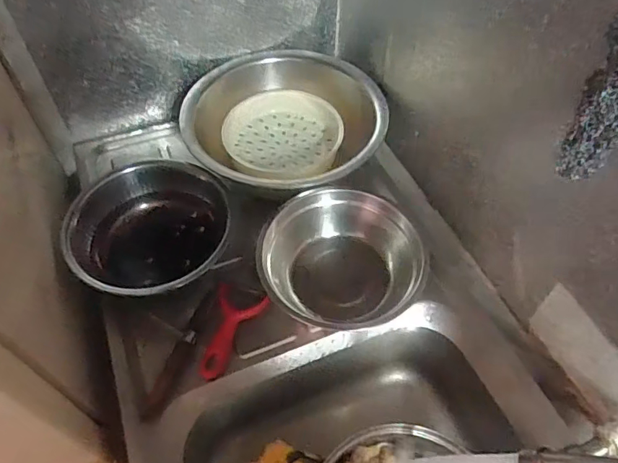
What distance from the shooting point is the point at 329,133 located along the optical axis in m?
0.923

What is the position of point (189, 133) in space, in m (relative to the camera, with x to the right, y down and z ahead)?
(-0.199, -0.163, 0.801)

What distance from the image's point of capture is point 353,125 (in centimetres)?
85.0

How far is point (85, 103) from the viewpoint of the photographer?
0.855 meters

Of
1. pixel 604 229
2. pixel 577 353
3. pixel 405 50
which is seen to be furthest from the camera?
pixel 405 50

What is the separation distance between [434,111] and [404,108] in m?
0.106

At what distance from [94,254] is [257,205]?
25.8 cm

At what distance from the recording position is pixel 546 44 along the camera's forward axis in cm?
48.5

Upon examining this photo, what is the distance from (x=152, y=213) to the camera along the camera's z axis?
30.53 inches

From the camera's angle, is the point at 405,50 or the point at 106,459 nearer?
the point at 106,459

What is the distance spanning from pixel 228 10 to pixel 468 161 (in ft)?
1.580

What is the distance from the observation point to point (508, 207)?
62.1cm

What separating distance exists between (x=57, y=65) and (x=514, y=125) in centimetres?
70.4

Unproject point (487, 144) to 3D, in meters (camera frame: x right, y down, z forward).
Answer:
(0.231, -0.113, 0.625)

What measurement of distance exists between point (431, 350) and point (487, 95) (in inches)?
16.11

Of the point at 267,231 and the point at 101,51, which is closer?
the point at 267,231

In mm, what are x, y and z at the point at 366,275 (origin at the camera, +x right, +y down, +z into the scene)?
(90, 68, 751)

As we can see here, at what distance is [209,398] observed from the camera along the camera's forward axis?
2.120 ft

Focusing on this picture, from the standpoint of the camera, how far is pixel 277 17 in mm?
878

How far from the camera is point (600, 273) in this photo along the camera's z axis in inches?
20.13

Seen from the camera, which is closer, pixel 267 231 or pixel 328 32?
pixel 267 231

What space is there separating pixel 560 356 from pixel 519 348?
89mm

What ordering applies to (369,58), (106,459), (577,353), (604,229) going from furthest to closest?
(369,58) → (106,459) → (577,353) → (604,229)
